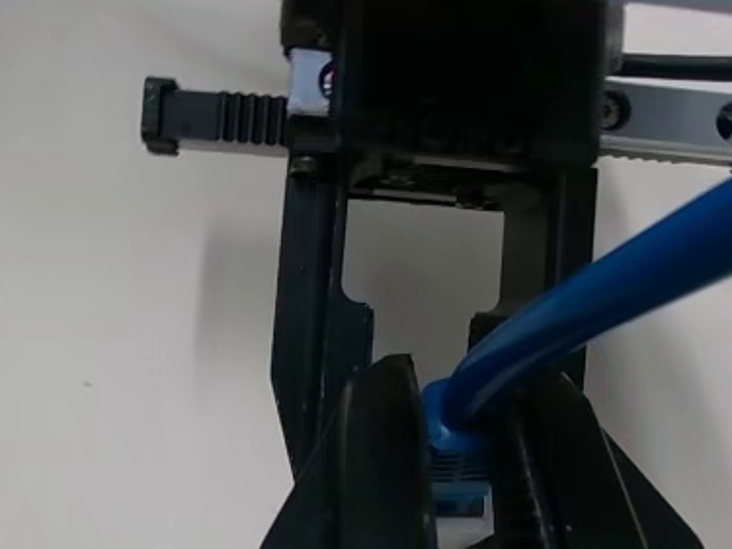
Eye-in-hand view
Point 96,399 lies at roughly 15.5 cm from the camera.
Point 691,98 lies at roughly 11.7 cm from the camera.
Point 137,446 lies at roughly 14.9 cm from the camera.
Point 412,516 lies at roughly 6.4 cm from the camera.
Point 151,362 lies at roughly 16.0 cm from the camera.
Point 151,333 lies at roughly 16.3 cm from the camera.
